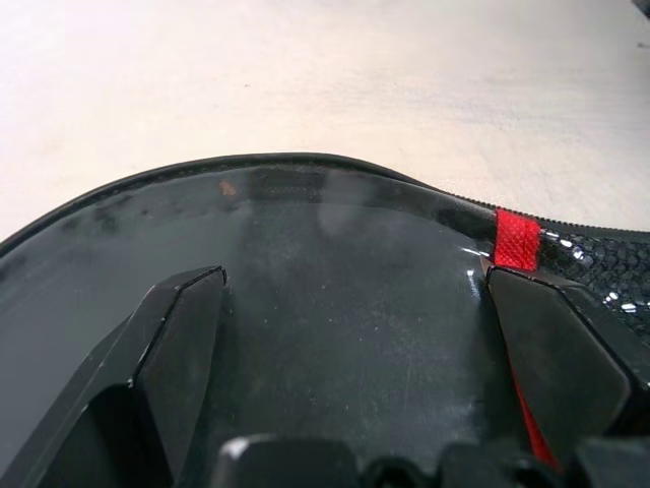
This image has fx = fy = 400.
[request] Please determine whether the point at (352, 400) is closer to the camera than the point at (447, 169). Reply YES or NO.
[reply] YES
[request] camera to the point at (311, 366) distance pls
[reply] The depth is 9.4cm.
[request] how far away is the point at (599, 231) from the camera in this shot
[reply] Roughly 10.4cm from the viewpoint.
